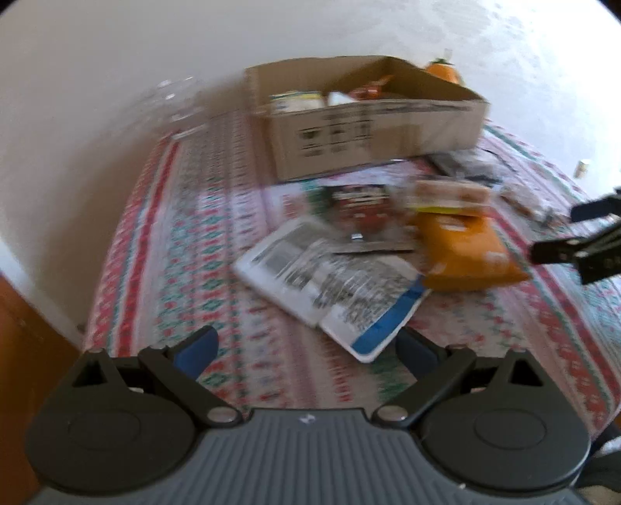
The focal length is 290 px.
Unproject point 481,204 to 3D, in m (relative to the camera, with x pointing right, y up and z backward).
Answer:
(0.112, 0.036, -0.161)

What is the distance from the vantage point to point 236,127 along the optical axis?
38.8 cm

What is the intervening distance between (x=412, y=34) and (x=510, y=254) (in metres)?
0.46

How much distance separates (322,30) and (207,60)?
0.20 m

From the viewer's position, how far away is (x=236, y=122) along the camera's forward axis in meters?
0.40

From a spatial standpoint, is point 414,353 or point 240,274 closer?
point 414,353

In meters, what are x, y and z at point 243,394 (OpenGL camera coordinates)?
(-0.035, -0.071, -0.141)

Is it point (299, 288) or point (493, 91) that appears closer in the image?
point (299, 288)

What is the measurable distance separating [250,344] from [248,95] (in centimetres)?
43.0

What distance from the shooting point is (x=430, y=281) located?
156mm

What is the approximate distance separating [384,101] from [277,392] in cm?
23.9

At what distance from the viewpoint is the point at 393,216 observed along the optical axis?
0.20 m

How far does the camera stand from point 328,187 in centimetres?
23.3

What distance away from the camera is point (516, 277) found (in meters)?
0.15

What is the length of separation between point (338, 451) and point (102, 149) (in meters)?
0.59

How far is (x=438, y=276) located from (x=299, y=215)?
12.5 cm

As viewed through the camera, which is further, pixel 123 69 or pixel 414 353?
pixel 123 69

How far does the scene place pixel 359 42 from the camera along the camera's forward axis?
393 millimetres

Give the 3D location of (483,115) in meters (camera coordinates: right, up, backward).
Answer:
(0.197, 0.162, -0.251)

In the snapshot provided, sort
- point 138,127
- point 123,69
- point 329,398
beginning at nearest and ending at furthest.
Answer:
1. point 329,398
2. point 123,69
3. point 138,127

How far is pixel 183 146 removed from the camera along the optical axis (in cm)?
36.9

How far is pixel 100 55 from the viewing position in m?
0.29

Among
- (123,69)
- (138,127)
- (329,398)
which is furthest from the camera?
(138,127)
